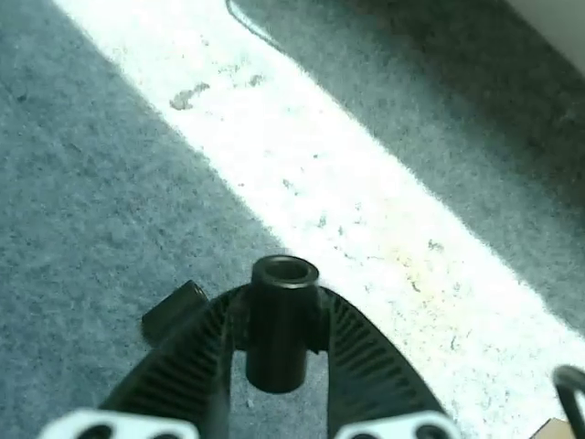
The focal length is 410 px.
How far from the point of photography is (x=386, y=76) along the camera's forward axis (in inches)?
11.23

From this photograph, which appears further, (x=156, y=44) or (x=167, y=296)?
(x=156, y=44)

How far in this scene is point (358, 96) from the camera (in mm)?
281

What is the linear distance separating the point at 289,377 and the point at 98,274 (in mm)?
172

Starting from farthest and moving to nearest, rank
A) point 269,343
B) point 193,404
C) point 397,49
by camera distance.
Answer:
point 397,49 > point 269,343 > point 193,404

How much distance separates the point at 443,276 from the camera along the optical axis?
0.880ft

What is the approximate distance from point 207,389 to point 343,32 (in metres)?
0.264

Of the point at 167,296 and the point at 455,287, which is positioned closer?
the point at 167,296

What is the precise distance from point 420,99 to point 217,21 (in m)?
0.147

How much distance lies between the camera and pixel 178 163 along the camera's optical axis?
25.9cm

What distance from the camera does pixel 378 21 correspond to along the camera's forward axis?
0.953ft

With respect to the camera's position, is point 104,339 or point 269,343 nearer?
point 269,343

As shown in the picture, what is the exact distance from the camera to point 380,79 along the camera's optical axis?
0.933ft

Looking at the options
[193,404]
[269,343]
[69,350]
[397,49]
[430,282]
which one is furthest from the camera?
[397,49]

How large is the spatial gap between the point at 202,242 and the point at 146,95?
0.331ft

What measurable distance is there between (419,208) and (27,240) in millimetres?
241

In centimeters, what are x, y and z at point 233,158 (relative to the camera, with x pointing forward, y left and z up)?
(26.4, 4.5, 3.9)

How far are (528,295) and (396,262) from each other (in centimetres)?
9.2

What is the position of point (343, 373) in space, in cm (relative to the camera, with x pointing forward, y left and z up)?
(9.0, -0.9, -3.4)

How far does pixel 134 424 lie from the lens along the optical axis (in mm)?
71

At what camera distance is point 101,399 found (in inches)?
9.17

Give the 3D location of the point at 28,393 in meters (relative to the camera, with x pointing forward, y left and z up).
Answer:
(0.229, 0.153, -0.097)

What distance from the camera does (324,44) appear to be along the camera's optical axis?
283 millimetres
